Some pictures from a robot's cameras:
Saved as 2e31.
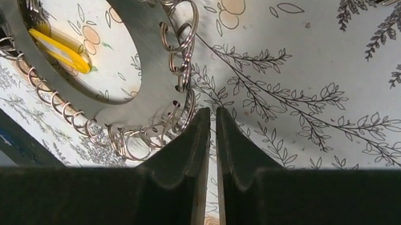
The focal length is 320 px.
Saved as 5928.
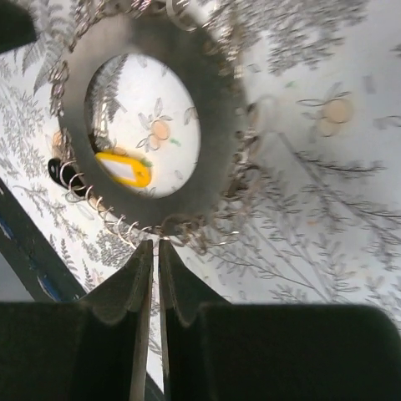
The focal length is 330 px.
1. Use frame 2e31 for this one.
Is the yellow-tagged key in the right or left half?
left
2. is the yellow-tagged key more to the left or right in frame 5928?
left
